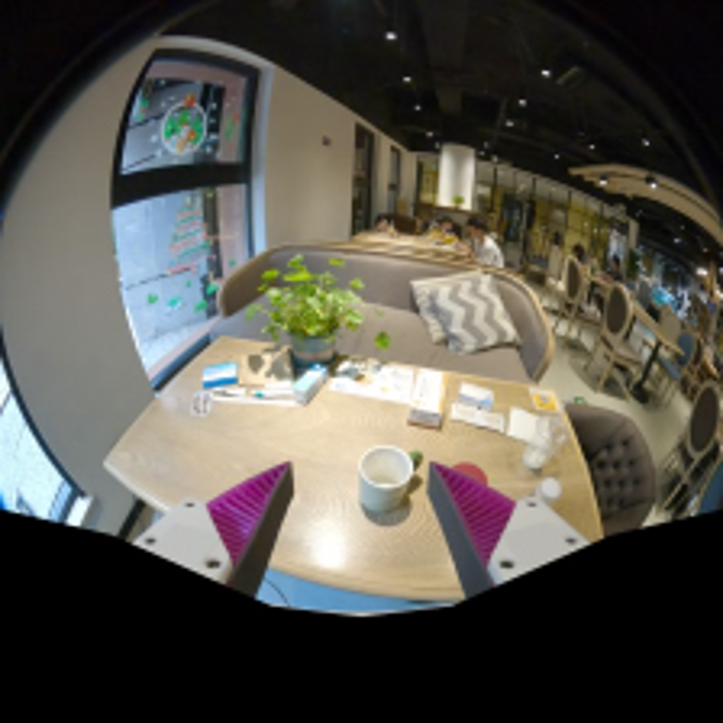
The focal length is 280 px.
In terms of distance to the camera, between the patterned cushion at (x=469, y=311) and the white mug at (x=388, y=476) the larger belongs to the patterned cushion.
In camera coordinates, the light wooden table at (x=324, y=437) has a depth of sixty centimetres.
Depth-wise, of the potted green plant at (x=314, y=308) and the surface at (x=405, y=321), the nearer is the potted green plant at (x=314, y=308).
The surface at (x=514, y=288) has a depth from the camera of one hundred thirty-nine centimetres.
